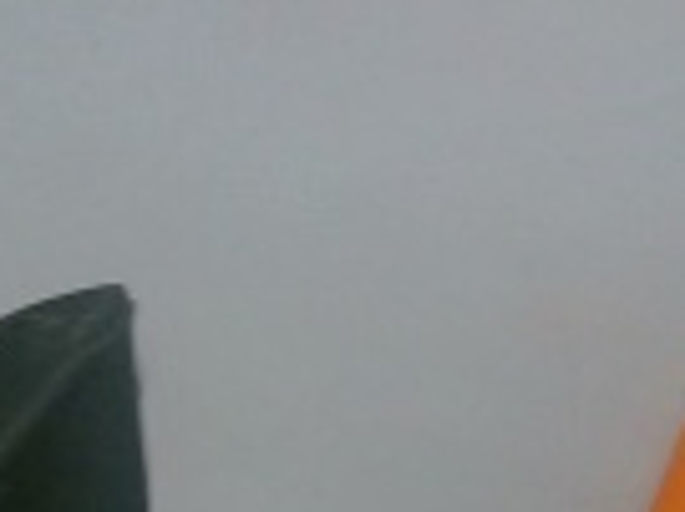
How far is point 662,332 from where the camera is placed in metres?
0.26

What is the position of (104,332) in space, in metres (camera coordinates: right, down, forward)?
(-0.019, 0.006, 0.092)

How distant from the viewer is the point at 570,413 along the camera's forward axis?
0.25 m

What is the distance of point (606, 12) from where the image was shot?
0.35 meters

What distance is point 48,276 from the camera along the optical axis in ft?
1.06

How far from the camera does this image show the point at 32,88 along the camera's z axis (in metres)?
0.39

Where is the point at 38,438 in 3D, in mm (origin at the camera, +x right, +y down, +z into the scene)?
(-21, 13, 78)

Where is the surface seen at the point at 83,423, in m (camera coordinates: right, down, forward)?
(-0.019, 0.013, 0.085)

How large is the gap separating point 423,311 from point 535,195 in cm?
4.8

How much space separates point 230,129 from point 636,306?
14.5 cm

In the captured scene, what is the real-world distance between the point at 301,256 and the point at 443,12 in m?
0.11

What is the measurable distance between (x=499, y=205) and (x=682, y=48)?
81 millimetres

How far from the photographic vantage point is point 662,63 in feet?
1.07

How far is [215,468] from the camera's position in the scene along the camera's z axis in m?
0.26

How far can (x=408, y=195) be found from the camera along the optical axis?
0.31m

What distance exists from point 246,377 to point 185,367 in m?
0.02

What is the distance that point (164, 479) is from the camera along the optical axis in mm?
264
